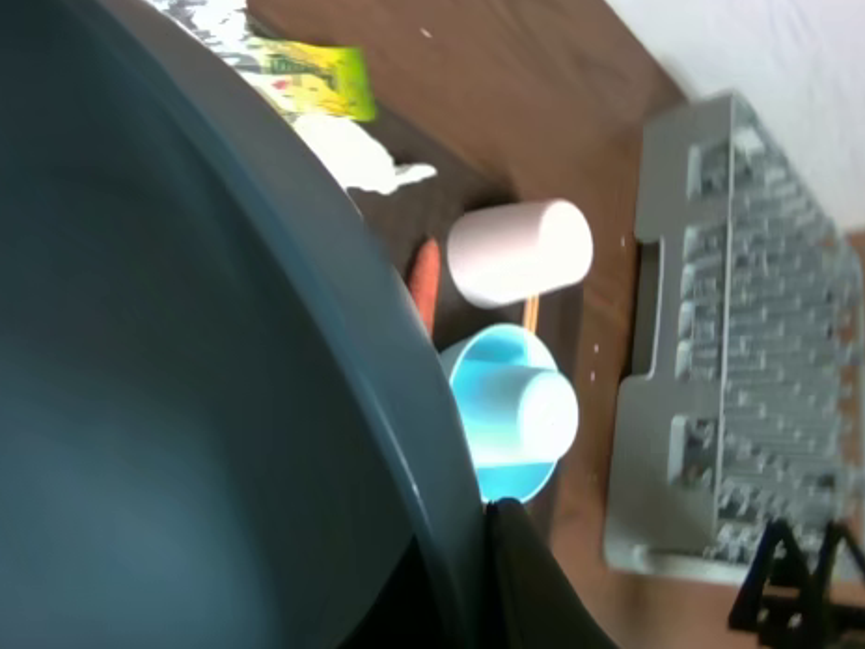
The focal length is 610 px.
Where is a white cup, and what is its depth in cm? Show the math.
Pixel: (521, 245)
Edges: (510, 206), (528, 297)
Span in the image = sqrt((528 - 510)^2 + (297 - 206)^2) = 93 px
Physical span ≈ 6.5 cm
Depth = focal length * physical span / span in the image = 610 * 6.5 / 93 = 42.6 cm
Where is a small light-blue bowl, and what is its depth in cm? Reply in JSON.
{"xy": [504, 344], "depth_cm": 42.5}
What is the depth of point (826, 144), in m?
0.82
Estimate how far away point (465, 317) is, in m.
0.45
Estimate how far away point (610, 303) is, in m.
0.60
